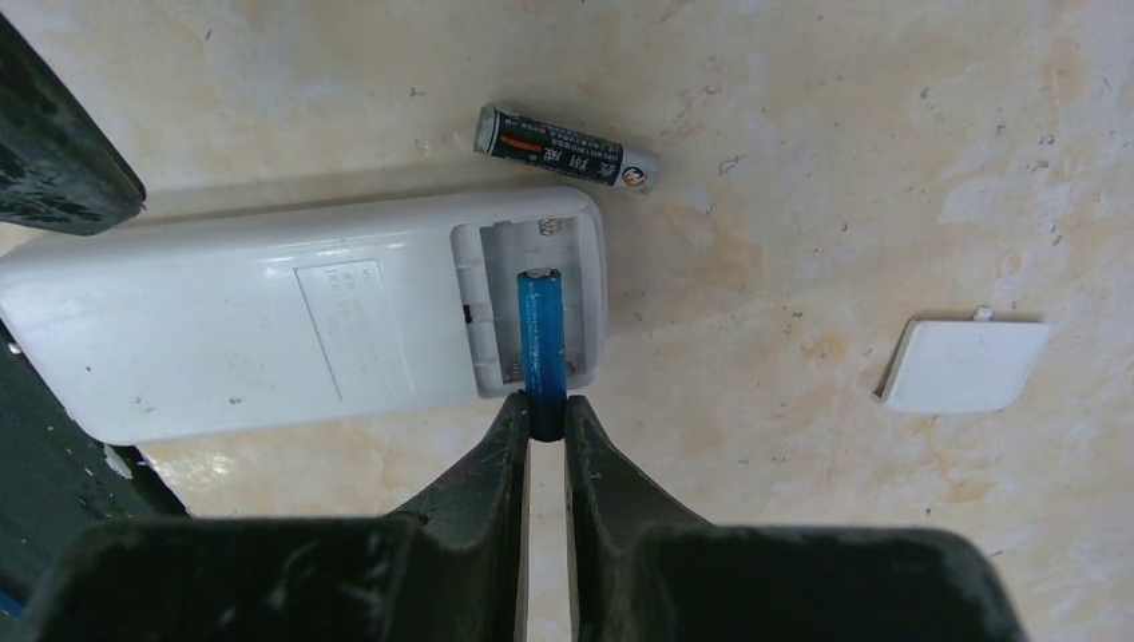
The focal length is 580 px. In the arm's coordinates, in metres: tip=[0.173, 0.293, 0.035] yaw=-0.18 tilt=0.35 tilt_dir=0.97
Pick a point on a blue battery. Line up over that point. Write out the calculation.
Blue battery: at (540, 343)
Going straight down, the gripper lands at: (541, 357)
Error right in the image ≈ -0.003 m
Error up in the image ≈ 0.023 m
Image right, in the arm's axes = (cos(yaw), sin(yaw)) = (cos(-0.18), sin(-0.18)) = (0.984, -0.179)
Image up, in the arm's axes = (-sin(yaw), cos(yaw)) = (0.179, 0.984)
Move = error right · image right + error up · image up = -0.003 · (0.984, -0.179) + 0.023 · (0.179, 0.984) = (0.001, 0.023) m
New position = tip + move = (0.173, 0.293) + (0.001, 0.023) = (0.174, 0.316) m
Distance to move = √(0.001² + 0.023²) = 0.023 m
Lined up already (within 0.02 m)? 0.023 ≥ 0.02, so no
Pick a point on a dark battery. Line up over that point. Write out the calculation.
Dark battery: at (564, 151)
Going straight down, the gripper lands at: (541, 357)
Error right in the image ≈ 0.005 m
Error up in the image ≈ 0.062 m
Image right, in the arm's axes = (cos(yaw), sin(yaw)) = (cos(-0.18), sin(-0.18)) = (0.984, -0.179)
Image up, in the arm's axes = (-sin(yaw), cos(yaw)) = (0.179, 0.984)
Move = error right · image right + error up · image up = 0.005 · (0.984, -0.179) + 0.062 · (0.179, 0.984) = (0.016, 0.060) m
New position = tip + move = (0.173, 0.293) + (0.016, 0.060) = (0.189, 0.353) m
Distance to move = √(0.016² + 0.060²) = 0.062 m
Lined up already (within 0.02 m)? 0.062 ≥ 0.02, so no
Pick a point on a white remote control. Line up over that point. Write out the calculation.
White remote control: at (266, 329)
Going straight down, the gripper lands at: (541, 357)
Error right in the image ≈ -0.064 m
Error up in the image ≈ 0.025 m
Image right, in the arm's axes = (cos(yaw), sin(yaw)) = (cos(-0.18), sin(-0.18)) = (0.984, -0.179)
Image up, in the arm's axes = (-sin(yaw), cos(yaw)) = (0.179, 0.984)
Move = error right · image right + error up · image up = -0.064 · (0.984, -0.179) + 0.025 · (0.179, 0.984) = (-0.059, 0.036) m
New position = tip + move = (0.173, 0.293) + (-0.059, 0.036) = (0.114, 0.329) m
Distance to move = √((-0.059)² + 0.036²) = 0.069 m
Lined up already (within 0.02 m)? 0.069 ≥ 0.02, so no
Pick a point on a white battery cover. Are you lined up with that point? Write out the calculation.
White battery cover: at (963, 364)
Going straight down, the gripper lands at: (541, 357)
Error right in the image ≈ 0.136 m
Error up in the image ≈ -0.009 m
Image right, in the arm's axes = (cos(yaw), sin(yaw)) = (cos(-0.18), sin(-0.18)) = (0.984, -0.179)
Image up, in the arm's axes = (-sin(yaw), cos(yaw)) = (0.179, 0.984)
Move = error right · image right + error up · image up = 0.136 · (0.984, -0.179) + (-0.009) · (0.179, 0.984) = (0.132, -0.033) m
New position = tip + move = (0.173, 0.293) + (0.132, -0.033) = (0.305, 0.260) m
Distance to move = √(0.132² + (-0.033)²) = 0.136 m
Lined up (within 0.02 m)? 0.136 ≥ 0.02, so no
